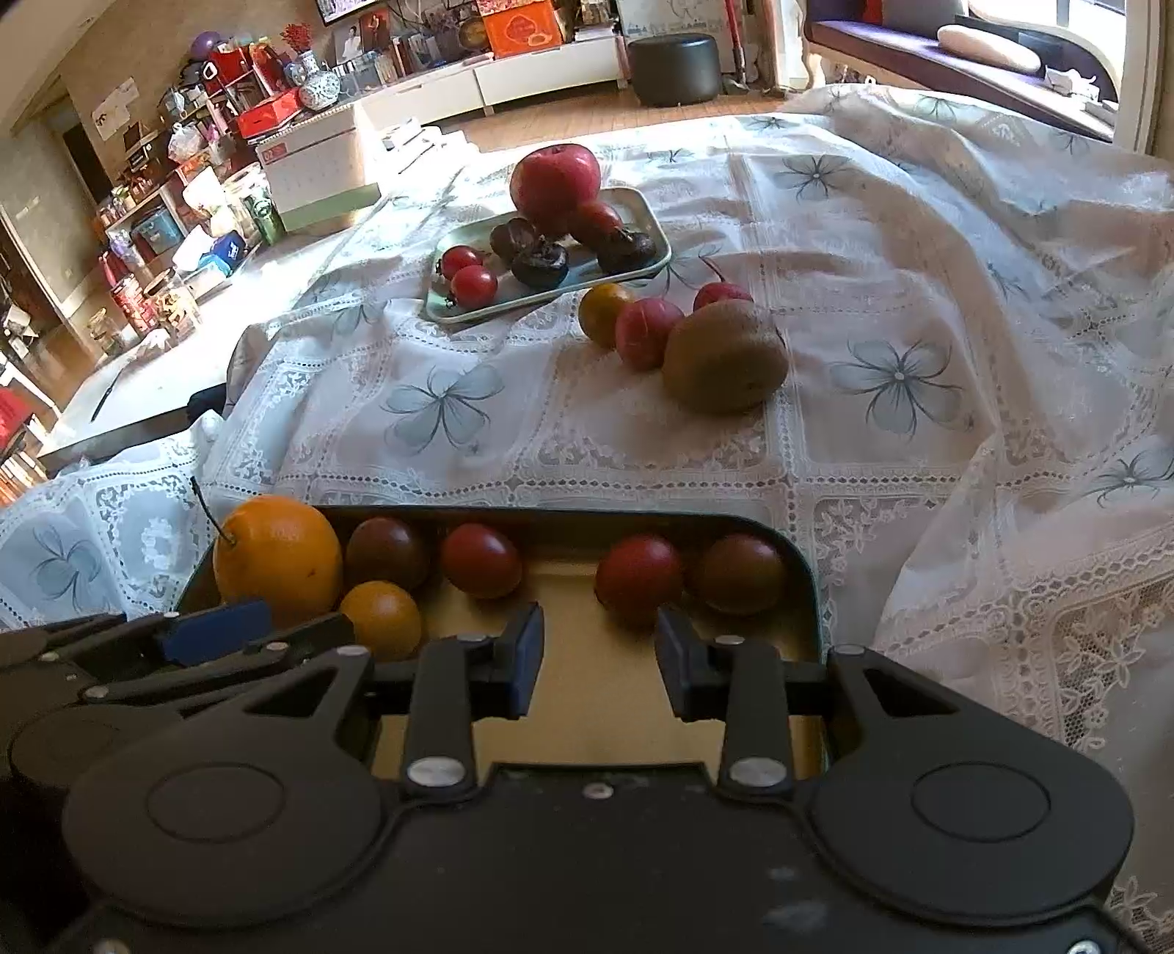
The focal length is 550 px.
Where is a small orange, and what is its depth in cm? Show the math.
Pixel: (604, 312)
Edges: (592, 341), (611, 283)
Apparent size = sqrt((611 - 592)^2 + (341 - 283)^2) = 61 px
Real size: about 3.7 cm
Depth = focal length * real size / apparent size = 550 * 3.7 / 61 = 33.4 cm
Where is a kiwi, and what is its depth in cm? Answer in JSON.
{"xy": [725, 357], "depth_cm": 24.9}
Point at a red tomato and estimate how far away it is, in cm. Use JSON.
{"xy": [637, 578], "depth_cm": 21.1}
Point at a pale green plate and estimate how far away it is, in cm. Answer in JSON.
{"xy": [657, 254], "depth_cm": 37.2}
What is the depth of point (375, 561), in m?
0.231
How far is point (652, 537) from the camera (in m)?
0.218
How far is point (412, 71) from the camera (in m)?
2.313
